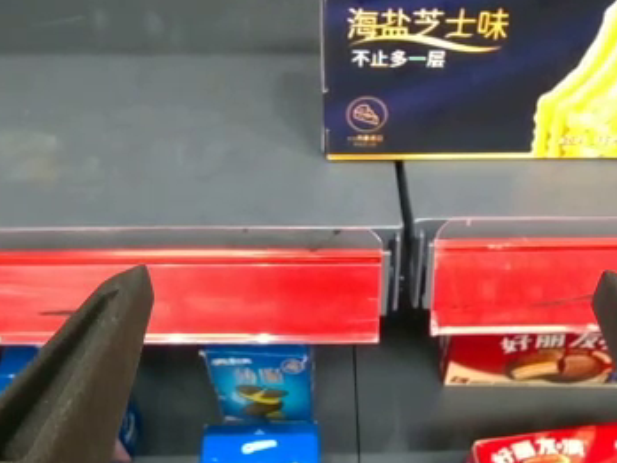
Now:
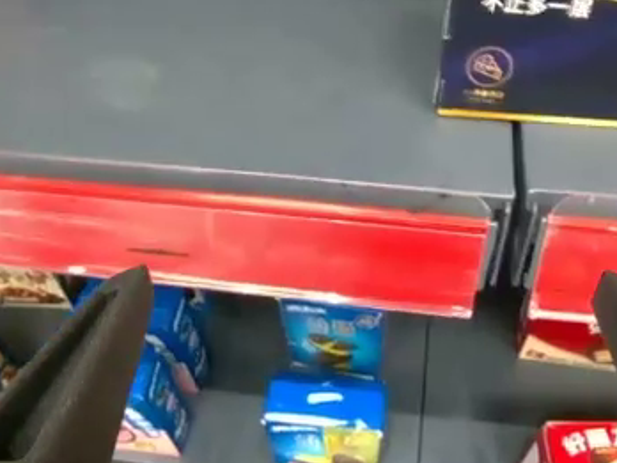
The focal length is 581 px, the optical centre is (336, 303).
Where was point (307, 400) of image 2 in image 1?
[242, 450]
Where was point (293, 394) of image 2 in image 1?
[227, 447]
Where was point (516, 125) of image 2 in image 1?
[399, 163]
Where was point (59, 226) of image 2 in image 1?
out of view
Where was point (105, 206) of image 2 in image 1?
[13, 273]
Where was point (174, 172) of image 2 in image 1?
[81, 234]
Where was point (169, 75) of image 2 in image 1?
[69, 143]
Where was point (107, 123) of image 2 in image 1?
[9, 193]
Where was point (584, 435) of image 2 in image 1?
[510, 449]
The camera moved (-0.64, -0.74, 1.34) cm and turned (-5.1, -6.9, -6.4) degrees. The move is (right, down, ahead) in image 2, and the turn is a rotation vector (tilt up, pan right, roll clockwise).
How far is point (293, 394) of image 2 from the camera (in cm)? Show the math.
In image 1: (227, 447)
Lens distortion: small
Without the rotation = (227, 447) rotated by (5.1, 6.9, 6.4) degrees = (287, 383)
Shift in y = 383 - 394 = -11 px
Pixels from centre = 383 - 303 = 80 px
Depth = (focal length * move down - pixels from centre * move ahead) / shift = (581 * (-0.74) - 80 * 1.34) / (-11) = (-429.94 - 107.2) / (-11) = -537.14 / (-11) = 48.8 cm
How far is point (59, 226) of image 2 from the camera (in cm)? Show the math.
In image 1: out of view, so can't triangulate
Depth by eye ≈ 23.3 cm
